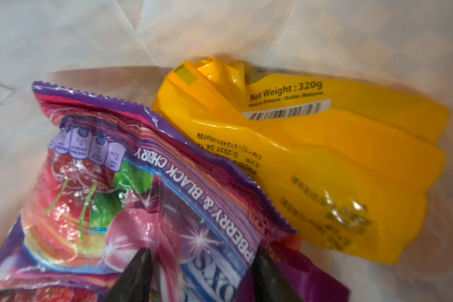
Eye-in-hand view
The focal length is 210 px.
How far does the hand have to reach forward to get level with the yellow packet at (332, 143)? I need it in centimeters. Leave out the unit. 1.9
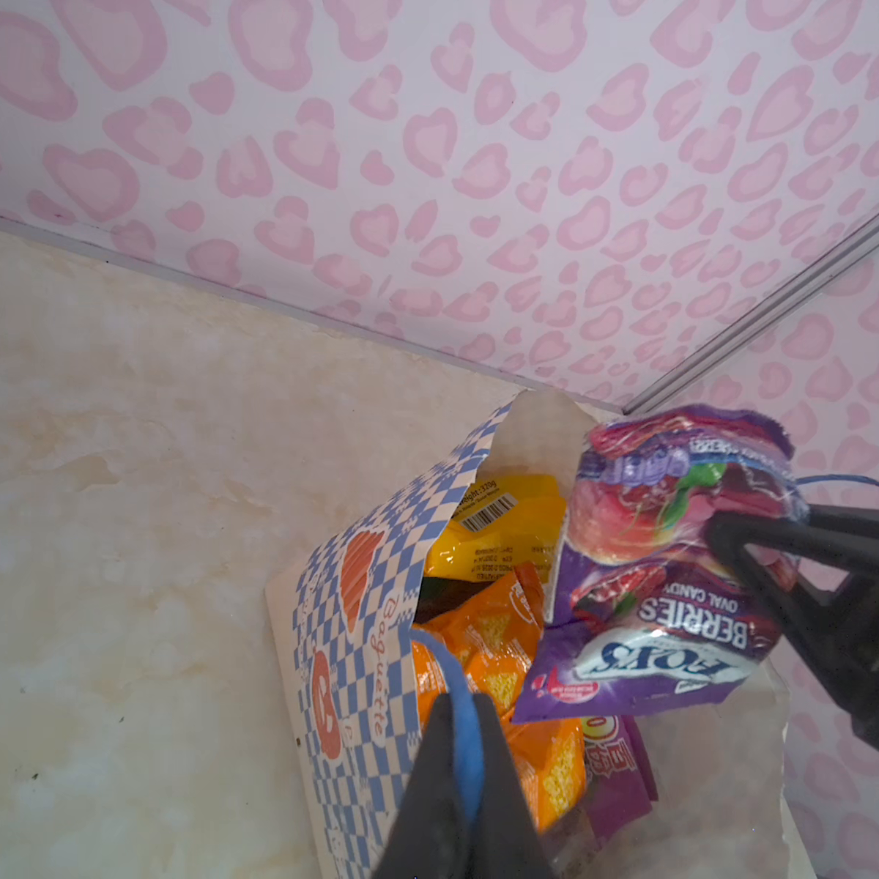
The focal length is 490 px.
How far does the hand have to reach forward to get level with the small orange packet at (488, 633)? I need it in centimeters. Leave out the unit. 14.4
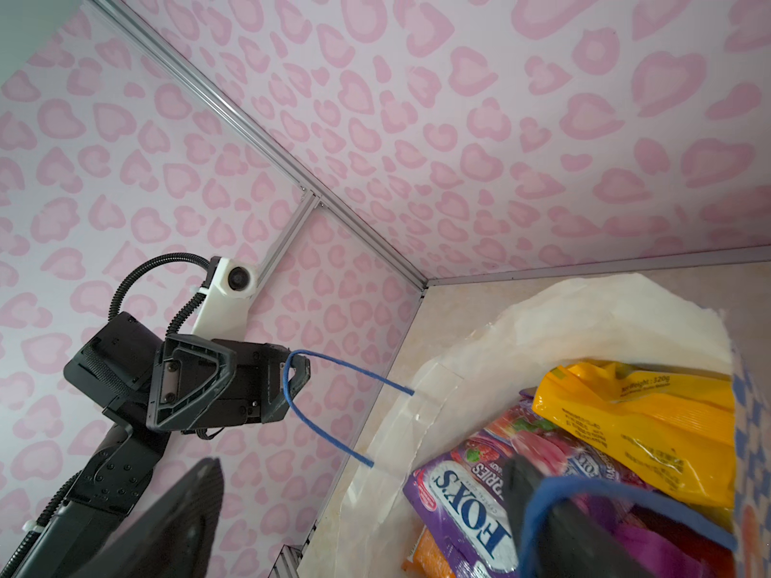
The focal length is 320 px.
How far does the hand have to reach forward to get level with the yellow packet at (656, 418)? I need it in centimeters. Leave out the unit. 8.2
